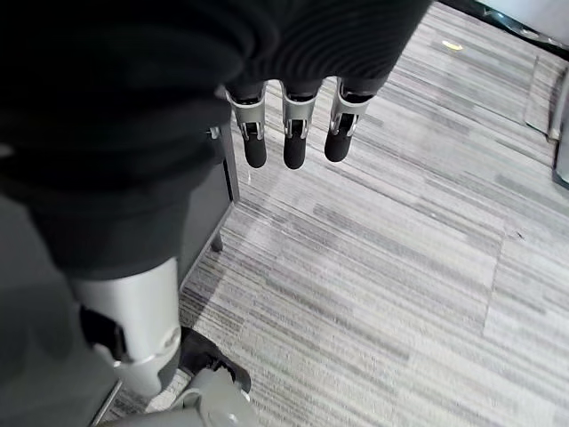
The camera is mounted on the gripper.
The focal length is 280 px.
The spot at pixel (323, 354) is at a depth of 22.6 inches.
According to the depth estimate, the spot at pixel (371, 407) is 21.5 inches from the camera.
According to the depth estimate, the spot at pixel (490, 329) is 24.1 inches from the camera.
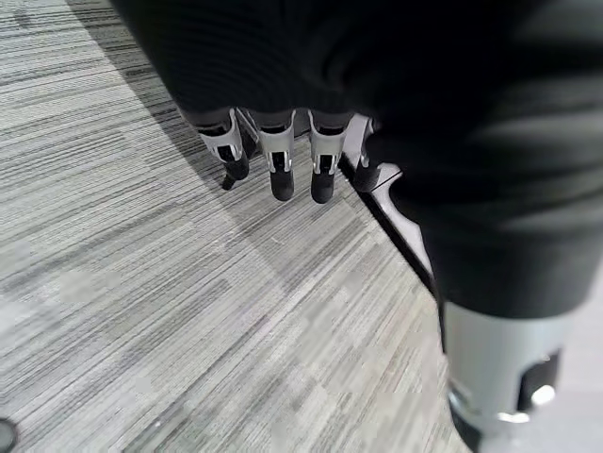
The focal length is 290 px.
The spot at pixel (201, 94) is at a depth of 3.1 inches.
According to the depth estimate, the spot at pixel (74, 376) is 19.4 inches from the camera.
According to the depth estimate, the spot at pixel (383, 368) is 34.0 inches from the camera.
